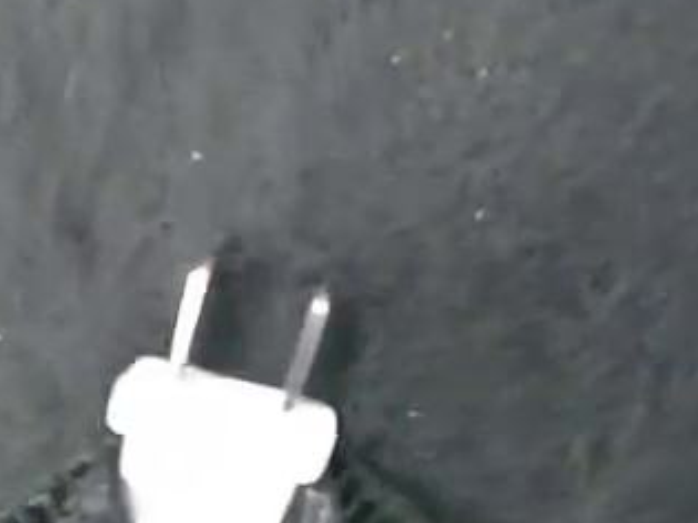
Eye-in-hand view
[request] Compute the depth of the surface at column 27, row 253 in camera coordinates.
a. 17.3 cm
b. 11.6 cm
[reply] b. 11.6 cm
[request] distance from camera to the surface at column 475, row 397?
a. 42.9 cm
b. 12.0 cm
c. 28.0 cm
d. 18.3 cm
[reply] b. 12.0 cm
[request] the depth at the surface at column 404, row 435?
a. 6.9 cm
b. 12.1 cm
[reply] b. 12.1 cm
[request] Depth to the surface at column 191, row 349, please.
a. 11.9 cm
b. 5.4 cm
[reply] a. 11.9 cm
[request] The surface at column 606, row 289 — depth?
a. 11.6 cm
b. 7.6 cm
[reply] a. 11.6 cm
